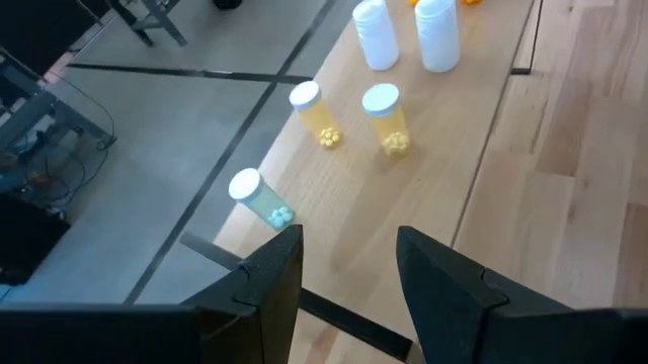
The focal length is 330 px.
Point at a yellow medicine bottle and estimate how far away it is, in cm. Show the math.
Position in the image: (307, 101)
Edges: (304, 122), (329, 110)
Apparent size = √((329 − 304)² + (122 − 110)²) = 28 px
True size ≈ 2.3 cm
Depth = focal length × true size / apparent size = 330 × 2.3 / 28 = 27.1 cm
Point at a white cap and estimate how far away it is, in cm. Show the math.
Position in the image: (381, 97)
Edges: (362, 100), (398, 100)
Apparent size = 398 − 362 = 36 px
True size ≈ 2.6 cm
Depth = focal length × true size / apparent size = 330 × 2.6 / 36 = 23.8 cm
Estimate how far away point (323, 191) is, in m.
0.285
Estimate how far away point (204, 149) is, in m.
2.080
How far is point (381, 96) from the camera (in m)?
0.232
